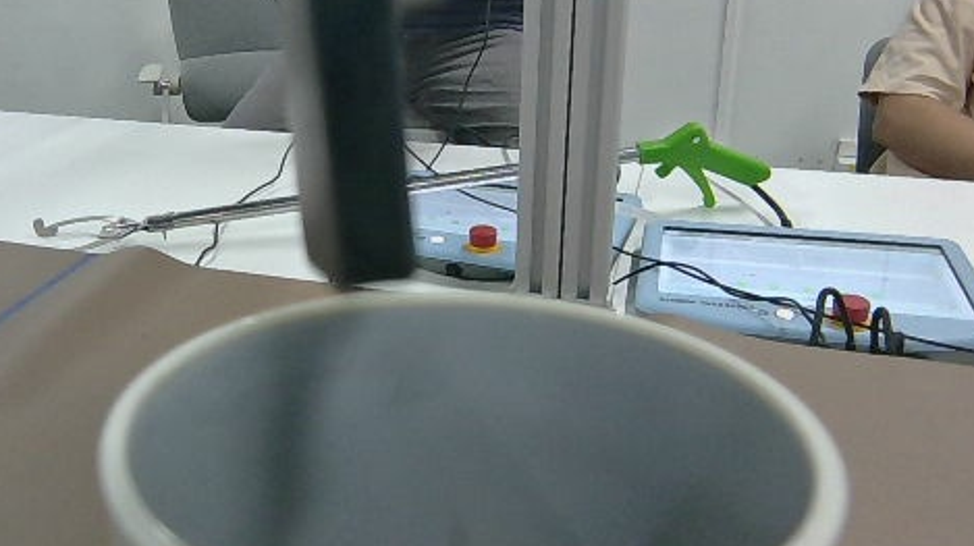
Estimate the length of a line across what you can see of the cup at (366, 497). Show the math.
Physical size ~ 9.0 cm
Edges: (104, 497), (844, 497)
Size in pixels = 844 - 104 = 740 px
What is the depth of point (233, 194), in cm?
124.2
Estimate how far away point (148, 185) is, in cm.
129.0
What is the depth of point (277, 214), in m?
1.16
